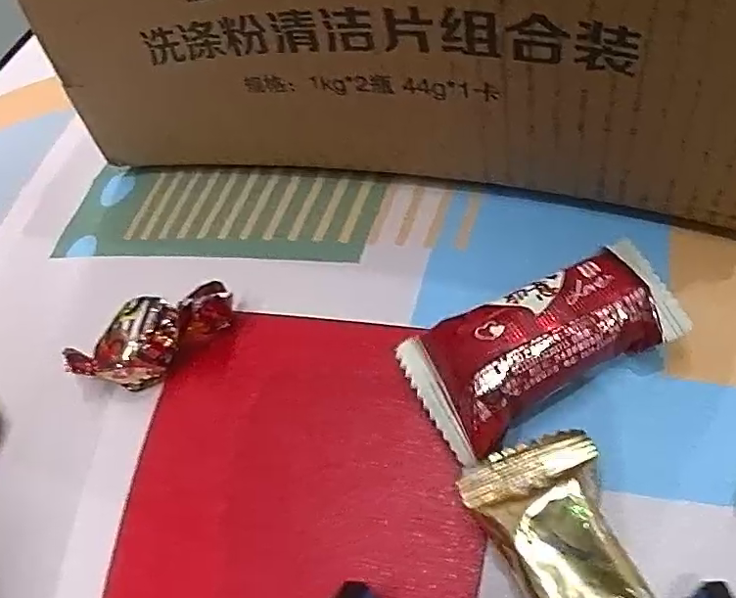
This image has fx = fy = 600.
1. What depth would a depth sensor at the camera report for the spot at (168, 228)? Give it in inches. Reply in plain English.
Approximately 7.9 inches.
2. Find a foil candy. Give the pixel, then the depth in inches.
(148, 337), 6.1 inches
3. Locate a gold packet and estimate the distance from the camera (inches).
(575, 568), 4.0 inches
4. Quick check: how far is the spot at (531, 516) from the spot at (119, 433)? Give it in inches. Reply in plain English.
About 4.6 inches, straight-line.
